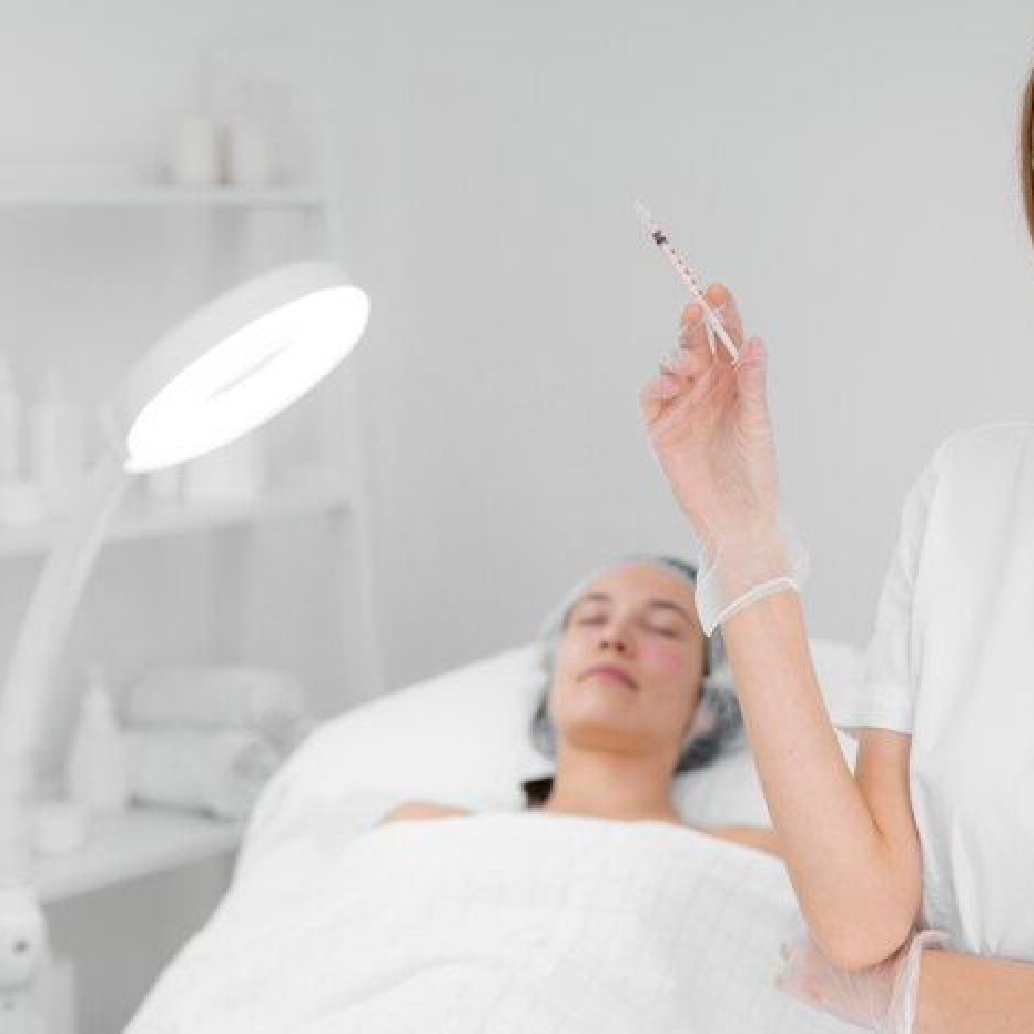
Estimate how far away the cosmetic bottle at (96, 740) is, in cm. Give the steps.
Edge pixels: (94, 666), (106, 812)
Actual size ≈ 18.2 cm
Apparent size = √((106 - 94)² + (812 - 666)²) = 146 px
Focal length ≈ 2160 px
Depth = focal length · actual size / apparent size = 2160 · 18.2 / 146 = 269.3 cm
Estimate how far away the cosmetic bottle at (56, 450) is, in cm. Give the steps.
Edge pixels: (54, 369), (59, 513)
Actual size ≈ 17.1 cm
Apparent size = √((59 - 54)² + (513 - 369)²) = 144 px
Depth = focal length · actual size / apparent size = 2160 · 17.1 / 144 = 256.5 cm
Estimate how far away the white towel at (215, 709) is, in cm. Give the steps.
Edge pixels: (124, 697), (310, 717)
Actual size ≈ 24.0 cm
Apparent size = √((310 - 124)² + (717 - 697)²) = 187 px
Depth = focal length · actual size / apparent size = 2160 · 24.0 / 187 = 277.2 cm
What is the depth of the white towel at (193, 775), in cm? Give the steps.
Edge pixels: (124, 759), (283, 761)
Actual size ≈ 19.9 cm
Apparent size = √((283 - 124)² + (761 - 759)²) = 159 px
Depth = focal length · actual size / apparent size = 2160 · 19.9 / 159 = 270.3 cm
